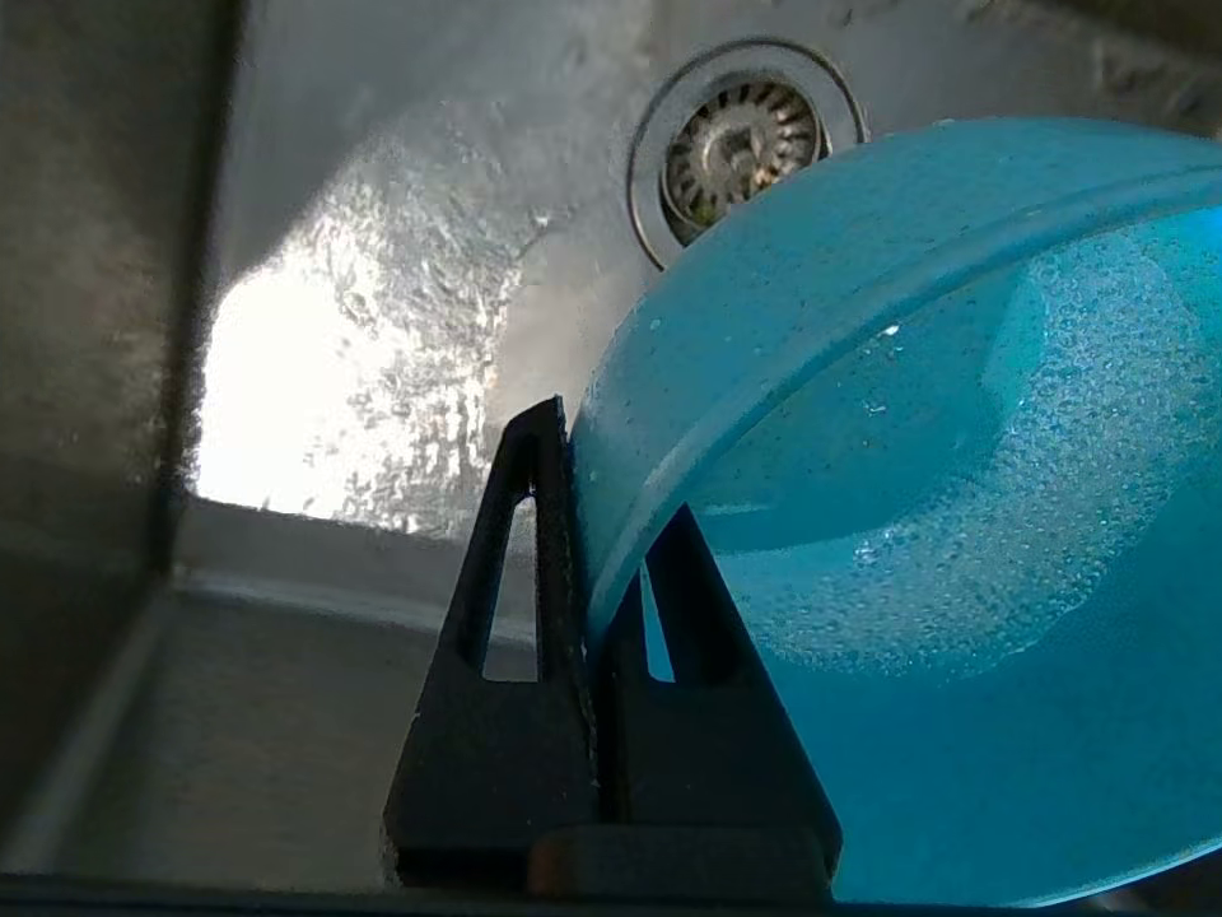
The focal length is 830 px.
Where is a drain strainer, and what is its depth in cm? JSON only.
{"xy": [755, 112], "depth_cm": 37.6}
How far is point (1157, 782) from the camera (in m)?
0.159
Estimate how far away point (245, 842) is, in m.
0.291
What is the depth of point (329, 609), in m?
0.431
